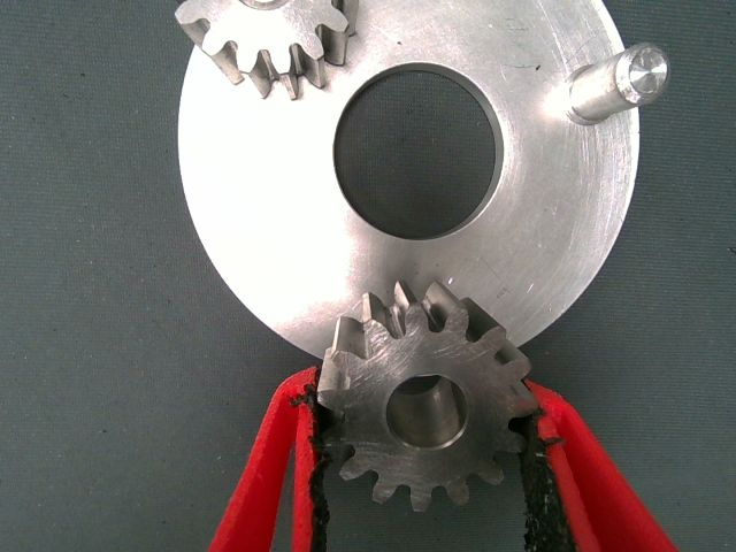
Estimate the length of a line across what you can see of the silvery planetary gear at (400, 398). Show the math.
Actual span ≈ 3.6 cm
Endpoints: (331, 410), (523, 377)
Apparent span = √((523 − 331)² + (410 − 377)²) = 195 px
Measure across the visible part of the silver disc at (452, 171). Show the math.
Actual span ≈ 13.6 cm
Endpoints: (184, 188), (636, 160)
Apparent span = √((636 − 184)² + (188 − 160)²) = 453 px
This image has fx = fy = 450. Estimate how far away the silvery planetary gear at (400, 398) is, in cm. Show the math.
Distance from the camera = focal length × actual span ÷ apparent span = 450 × 3.6 ÷ 195 = 8.3 cm
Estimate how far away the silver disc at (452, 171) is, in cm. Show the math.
Distance from the camera = focal length × actual span ÷ apparent span = 450 × 13.6 ÷ 453 = 13.5 cm
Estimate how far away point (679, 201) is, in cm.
14.9
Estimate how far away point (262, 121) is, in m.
0.125
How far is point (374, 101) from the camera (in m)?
0.132
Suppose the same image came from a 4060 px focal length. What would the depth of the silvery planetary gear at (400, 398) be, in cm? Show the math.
Distance from the camera = focal length × actual span ÷ apparent span = 4060 × 3.6 ÷ 195 = 75.0 cm
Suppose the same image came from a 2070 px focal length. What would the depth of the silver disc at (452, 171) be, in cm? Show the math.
Distance from the camera = focal length × actual span ÷ apparent span = 2070 × 13.6 ÷ 453 = 62.1 cm
